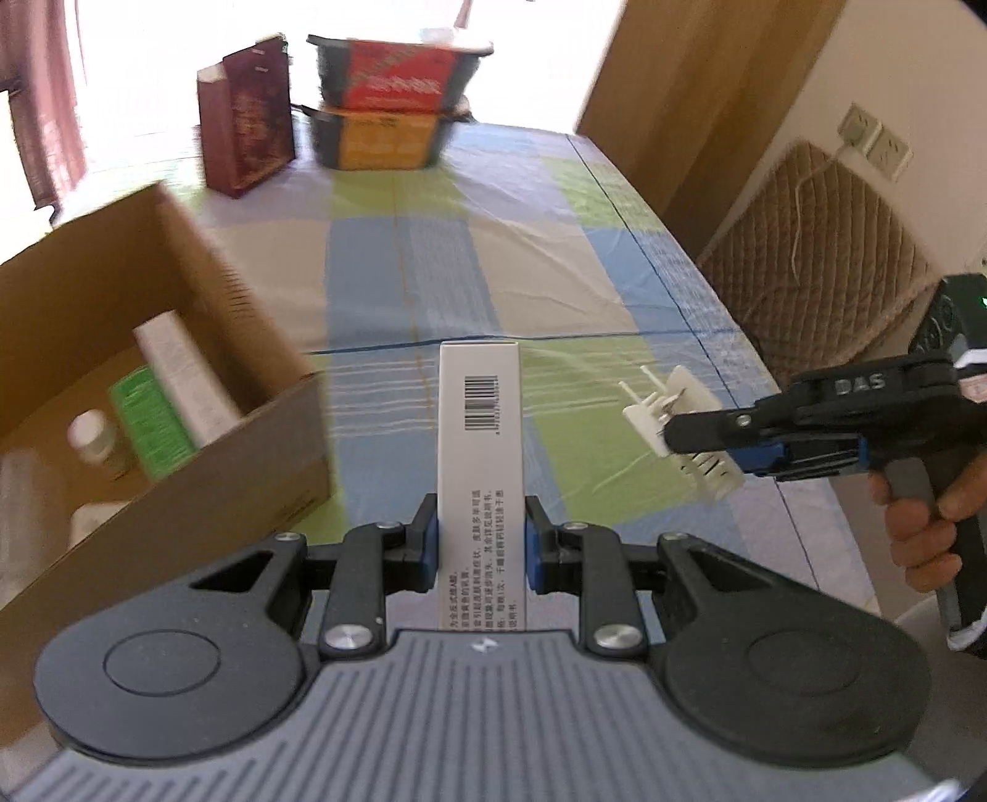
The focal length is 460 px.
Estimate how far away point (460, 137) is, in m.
0.596
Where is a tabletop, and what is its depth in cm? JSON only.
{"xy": [432, 297], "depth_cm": 38.8}
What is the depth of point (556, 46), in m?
0.704
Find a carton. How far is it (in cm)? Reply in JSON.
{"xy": [480, 457], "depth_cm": 12.8}
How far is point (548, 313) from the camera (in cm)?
40.9
